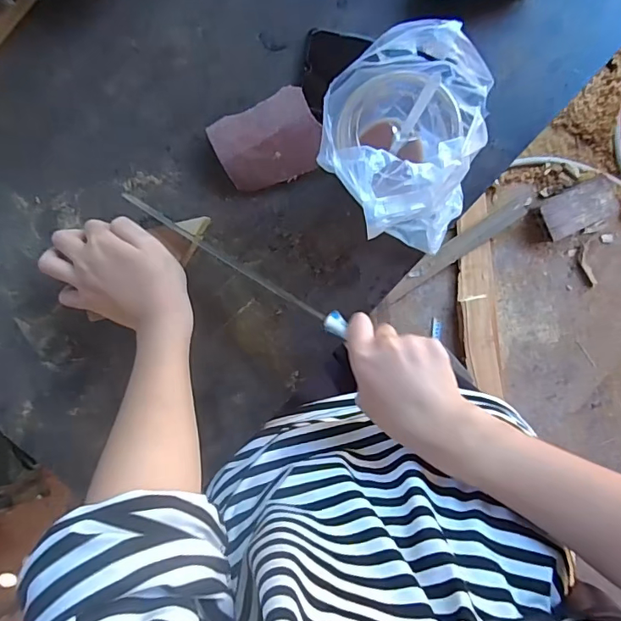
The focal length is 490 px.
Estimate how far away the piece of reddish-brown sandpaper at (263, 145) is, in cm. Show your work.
Endpoints: (222, 167), (316, 120)
Real size ~ 9.8 cm
Size in pixels = sqrt((316 - 222)**2 + (167 - 120)**2) = 105 px
Depth = focal length * real size / size in pixels = 490 * 9.8 / 105 = 45.7 cm
